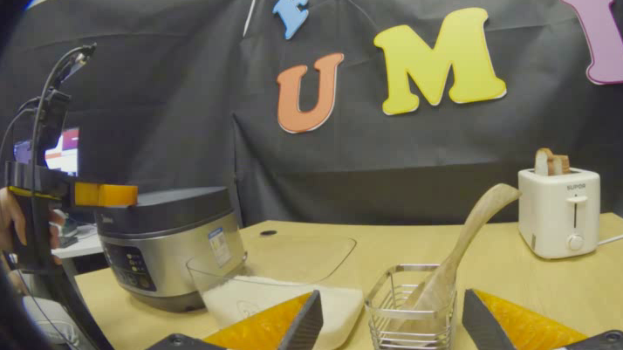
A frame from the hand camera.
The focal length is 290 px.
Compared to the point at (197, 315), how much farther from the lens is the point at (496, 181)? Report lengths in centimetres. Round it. ~19 centimetres
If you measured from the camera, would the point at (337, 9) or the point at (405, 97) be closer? the point at (405, 97)
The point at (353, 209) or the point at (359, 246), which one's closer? the point at (359, 246)
